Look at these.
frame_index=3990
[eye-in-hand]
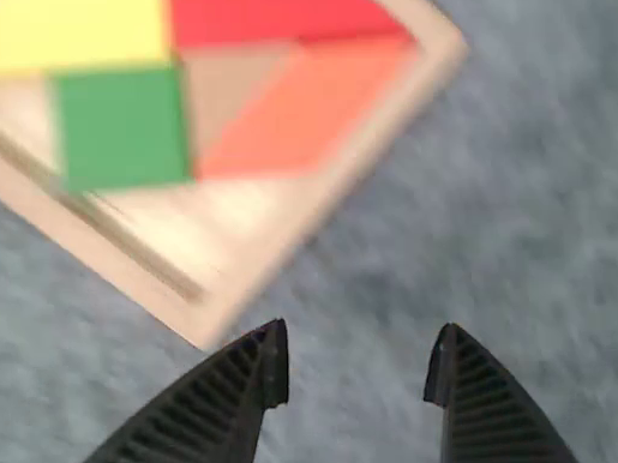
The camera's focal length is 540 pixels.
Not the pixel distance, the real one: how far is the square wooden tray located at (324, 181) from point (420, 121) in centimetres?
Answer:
3.7 centimetres.
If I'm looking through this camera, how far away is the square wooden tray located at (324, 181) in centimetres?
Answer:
16.0 centimetres.
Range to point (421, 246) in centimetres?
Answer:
17.2 centimetres.
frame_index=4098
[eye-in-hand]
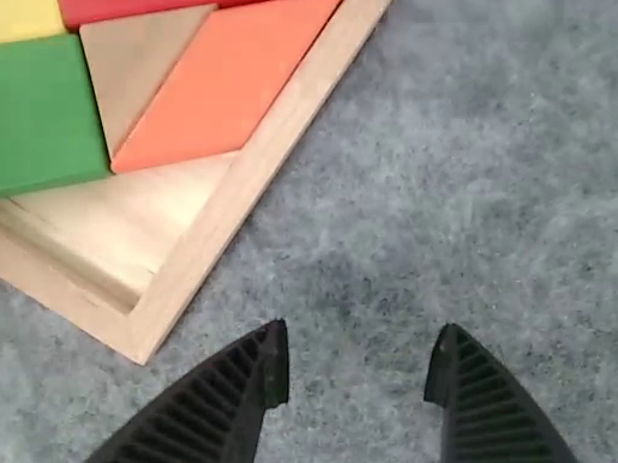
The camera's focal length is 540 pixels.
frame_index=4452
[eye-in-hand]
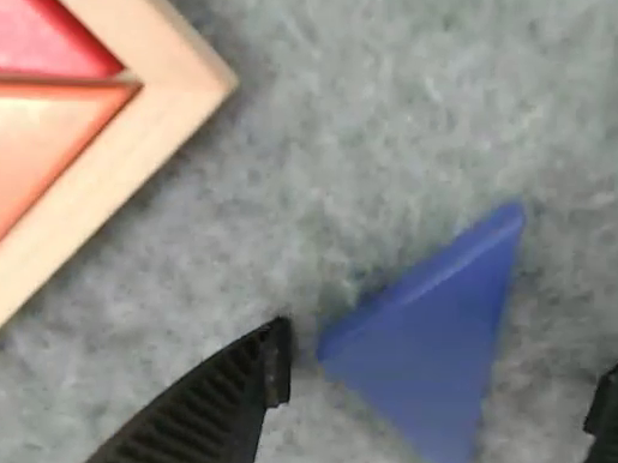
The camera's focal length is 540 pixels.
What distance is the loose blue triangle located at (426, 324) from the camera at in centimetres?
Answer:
10.9 centimetres.
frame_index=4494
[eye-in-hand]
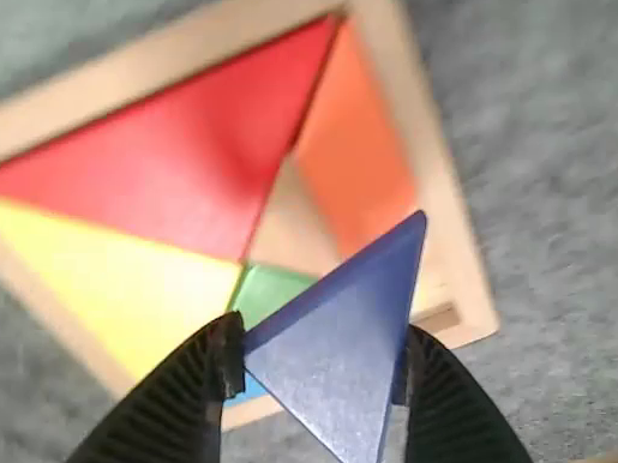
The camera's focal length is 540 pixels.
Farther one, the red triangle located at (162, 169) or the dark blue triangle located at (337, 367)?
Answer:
The red triangle.
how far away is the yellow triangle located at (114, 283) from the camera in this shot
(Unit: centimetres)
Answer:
16.7 centimetres.
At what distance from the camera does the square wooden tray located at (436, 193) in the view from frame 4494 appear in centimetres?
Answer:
15.4 centimetres.
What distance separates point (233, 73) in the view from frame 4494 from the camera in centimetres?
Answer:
13.3 centimetres.
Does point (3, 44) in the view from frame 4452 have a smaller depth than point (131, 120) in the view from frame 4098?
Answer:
Yep.
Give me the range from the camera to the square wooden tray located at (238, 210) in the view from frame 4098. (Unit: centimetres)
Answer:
14.4 centimetres.
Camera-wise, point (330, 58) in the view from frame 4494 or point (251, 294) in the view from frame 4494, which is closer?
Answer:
Point (330, 58) in the view from frame 4494.
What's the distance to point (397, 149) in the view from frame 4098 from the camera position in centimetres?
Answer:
15.5 centimetres.
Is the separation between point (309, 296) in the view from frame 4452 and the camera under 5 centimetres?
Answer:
Nope.
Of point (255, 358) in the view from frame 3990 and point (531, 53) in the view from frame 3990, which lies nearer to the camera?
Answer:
Point (255, 358) in the view from frame 3990.
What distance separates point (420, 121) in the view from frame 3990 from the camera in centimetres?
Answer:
17.0 centimetres.
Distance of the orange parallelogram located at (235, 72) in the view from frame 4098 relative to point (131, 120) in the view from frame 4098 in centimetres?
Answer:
2.9 centimetres.
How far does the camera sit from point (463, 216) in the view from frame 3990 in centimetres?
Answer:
17.2 centimetres.
